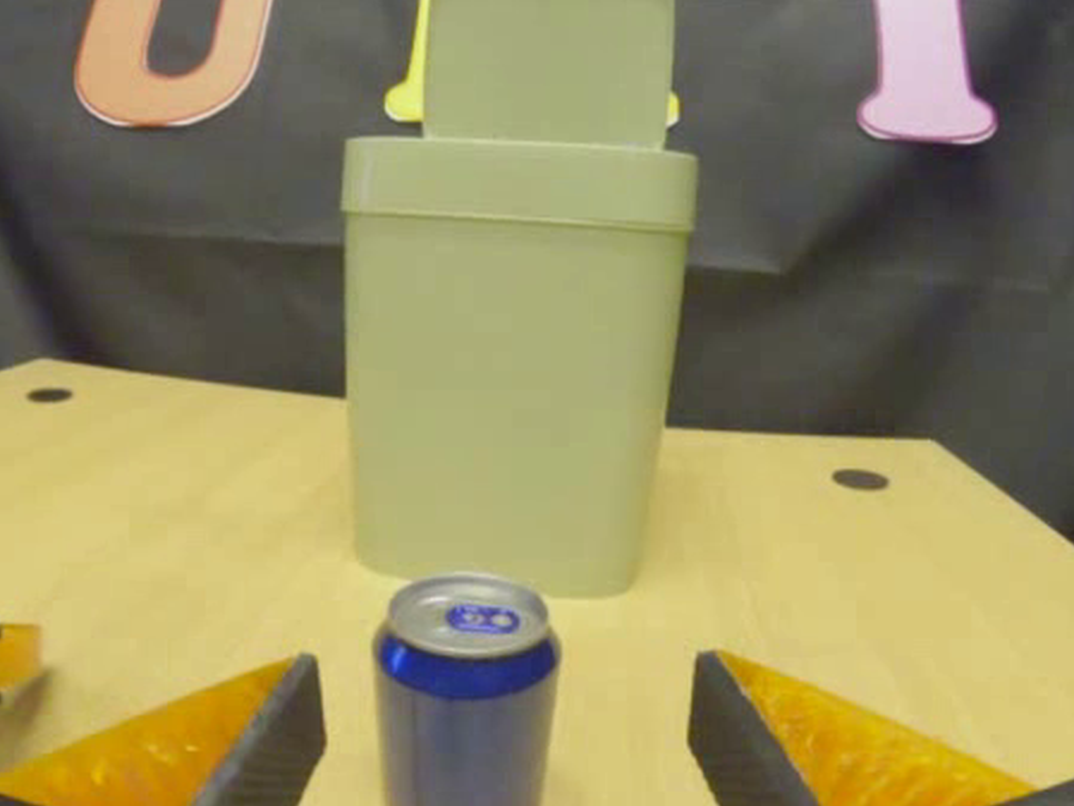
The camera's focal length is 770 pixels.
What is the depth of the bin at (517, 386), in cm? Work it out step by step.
Physical span: about 18.8 cm
Edge pixels: (345, 250), (684, 270)
Span in the image = sqrt((684 - 345)^2 + (270 - 250)^2) = 340 px
Distance = focal length * physical span / span in the image = 770 * 18.8 / 340 = 42.6 cm
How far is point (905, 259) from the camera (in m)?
0.784
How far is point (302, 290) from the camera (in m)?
0.891
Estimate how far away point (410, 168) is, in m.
0.402
